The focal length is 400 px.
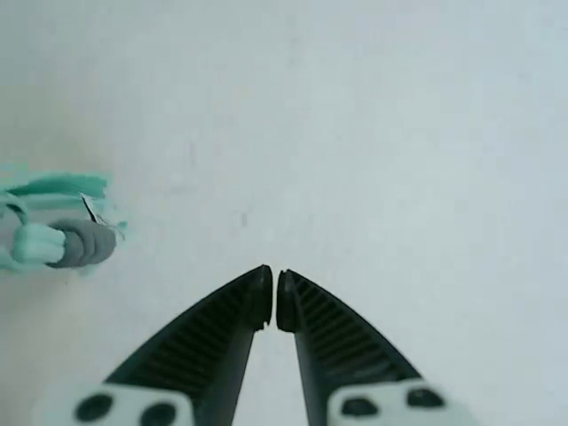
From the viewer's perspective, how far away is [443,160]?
0.341 m

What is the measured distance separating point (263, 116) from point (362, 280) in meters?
0.154

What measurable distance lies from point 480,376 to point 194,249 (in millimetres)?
259

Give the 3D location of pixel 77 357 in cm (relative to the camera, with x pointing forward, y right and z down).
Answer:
(28.5, -15.4, 10.2)

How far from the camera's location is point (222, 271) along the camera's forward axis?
306mm

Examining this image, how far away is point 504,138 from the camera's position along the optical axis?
351mm

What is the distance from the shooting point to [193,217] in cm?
30.5

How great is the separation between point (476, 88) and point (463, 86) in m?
0.012

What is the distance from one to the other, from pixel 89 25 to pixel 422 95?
0.269 metres

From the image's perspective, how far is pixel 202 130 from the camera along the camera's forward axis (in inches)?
12.19

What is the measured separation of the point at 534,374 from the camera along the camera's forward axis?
34.6 centimetres

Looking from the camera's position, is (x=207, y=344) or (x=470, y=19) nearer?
(x=207, y=344)

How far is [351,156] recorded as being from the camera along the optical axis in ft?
1.076

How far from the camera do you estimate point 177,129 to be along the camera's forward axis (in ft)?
1.006

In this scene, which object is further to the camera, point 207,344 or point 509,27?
point 509,27

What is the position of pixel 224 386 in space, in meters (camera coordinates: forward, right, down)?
(0.090, -0.016, 0.039)

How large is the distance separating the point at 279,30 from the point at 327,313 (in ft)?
0.907

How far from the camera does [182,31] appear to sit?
0.310m

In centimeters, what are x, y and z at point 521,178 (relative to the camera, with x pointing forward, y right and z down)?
(35.3, 20.0, -3.0)

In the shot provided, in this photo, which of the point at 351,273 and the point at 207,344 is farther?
the point at 351,273

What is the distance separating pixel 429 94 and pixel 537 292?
19.6 cm
